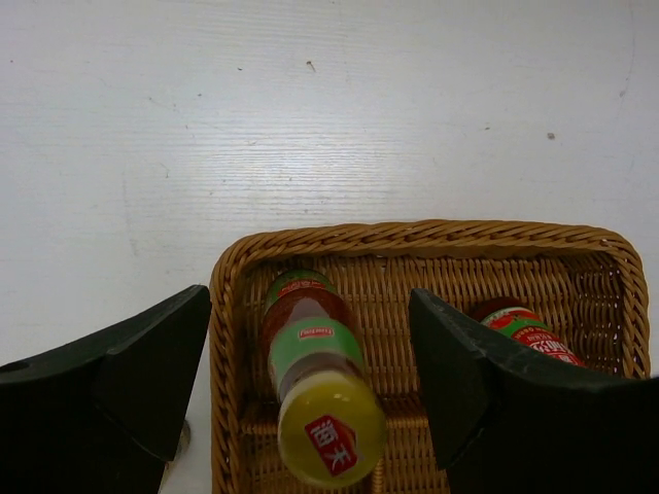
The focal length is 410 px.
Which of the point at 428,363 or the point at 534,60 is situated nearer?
the point at 428,363

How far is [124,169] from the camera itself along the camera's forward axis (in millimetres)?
305

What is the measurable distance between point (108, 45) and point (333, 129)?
0.596 feet

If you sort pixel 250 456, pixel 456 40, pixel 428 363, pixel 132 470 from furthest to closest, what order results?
pixel 456 40 > pixel 250 456 > pixel 428 363 > pixel 132 470

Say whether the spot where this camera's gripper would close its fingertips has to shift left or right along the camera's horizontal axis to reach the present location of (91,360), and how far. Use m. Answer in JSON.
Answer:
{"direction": "left", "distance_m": 0.040}

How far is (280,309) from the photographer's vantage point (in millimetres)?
197

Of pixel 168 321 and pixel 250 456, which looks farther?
pixel 250 456

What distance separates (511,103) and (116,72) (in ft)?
1.026

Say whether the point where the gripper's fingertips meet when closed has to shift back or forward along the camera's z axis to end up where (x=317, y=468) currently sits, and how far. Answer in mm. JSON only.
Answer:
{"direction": "back", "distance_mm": 34}

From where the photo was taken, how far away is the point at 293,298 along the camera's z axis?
20.0 cm

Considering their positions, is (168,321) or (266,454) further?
(266,454)

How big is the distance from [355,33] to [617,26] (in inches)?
8.76

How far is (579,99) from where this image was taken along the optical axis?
1.095 feet

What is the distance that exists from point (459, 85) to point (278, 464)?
0.331m

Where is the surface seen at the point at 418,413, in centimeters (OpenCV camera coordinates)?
(6.5, 10.9, 27.1)

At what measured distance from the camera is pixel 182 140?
308 millimetres

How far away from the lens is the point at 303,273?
0.260 m

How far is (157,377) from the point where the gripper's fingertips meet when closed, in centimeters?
6.0

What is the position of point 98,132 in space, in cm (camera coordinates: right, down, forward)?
(-16.9, -9.0, 30.3)

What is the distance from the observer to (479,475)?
0.270 feet

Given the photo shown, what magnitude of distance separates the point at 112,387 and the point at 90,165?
271mm

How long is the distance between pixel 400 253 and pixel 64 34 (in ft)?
0.989

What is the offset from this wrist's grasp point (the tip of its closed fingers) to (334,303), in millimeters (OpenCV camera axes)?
(11, 8, 45)

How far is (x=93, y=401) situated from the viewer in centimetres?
7.8

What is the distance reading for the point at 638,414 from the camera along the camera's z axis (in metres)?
0.044

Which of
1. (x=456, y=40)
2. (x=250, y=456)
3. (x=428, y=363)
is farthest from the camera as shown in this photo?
(x=456, y=40)

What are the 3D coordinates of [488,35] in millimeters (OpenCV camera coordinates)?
(137, -176, 328)
